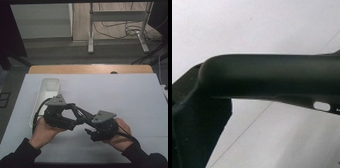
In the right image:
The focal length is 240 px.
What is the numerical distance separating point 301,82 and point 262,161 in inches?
8.05

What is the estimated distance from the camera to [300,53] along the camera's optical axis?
1.181 feet

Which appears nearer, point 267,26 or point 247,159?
point 247,159

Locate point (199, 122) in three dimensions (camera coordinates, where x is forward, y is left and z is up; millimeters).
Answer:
(87, 18, -13)

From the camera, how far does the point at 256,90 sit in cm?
7.6

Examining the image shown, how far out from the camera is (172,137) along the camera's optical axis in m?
0.078

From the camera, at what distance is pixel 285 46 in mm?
367

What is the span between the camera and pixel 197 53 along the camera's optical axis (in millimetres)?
347

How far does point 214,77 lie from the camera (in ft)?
0.259

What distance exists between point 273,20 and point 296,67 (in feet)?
1.128

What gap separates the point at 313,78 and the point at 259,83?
0.016 m

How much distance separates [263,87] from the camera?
0.245ft

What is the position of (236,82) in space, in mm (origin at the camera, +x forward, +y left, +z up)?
(77, 5, 0)

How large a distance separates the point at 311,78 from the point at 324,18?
380 mm

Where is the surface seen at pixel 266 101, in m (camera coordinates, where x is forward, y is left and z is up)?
(0.305, -0.014, -0.021)

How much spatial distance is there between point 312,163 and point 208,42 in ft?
0.712

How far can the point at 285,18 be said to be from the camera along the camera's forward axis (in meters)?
0.407

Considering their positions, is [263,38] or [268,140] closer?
[268,140]

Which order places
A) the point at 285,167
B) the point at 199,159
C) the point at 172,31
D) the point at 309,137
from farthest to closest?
the point at 172,31 > the point at 309,137 > the point at 285,167 > the point at 199,159

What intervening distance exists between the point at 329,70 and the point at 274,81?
0.017 m

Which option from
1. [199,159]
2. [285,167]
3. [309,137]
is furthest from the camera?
[309,137]

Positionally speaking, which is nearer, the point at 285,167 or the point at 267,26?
the point at 285,167

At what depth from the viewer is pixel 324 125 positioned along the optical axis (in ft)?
0.937
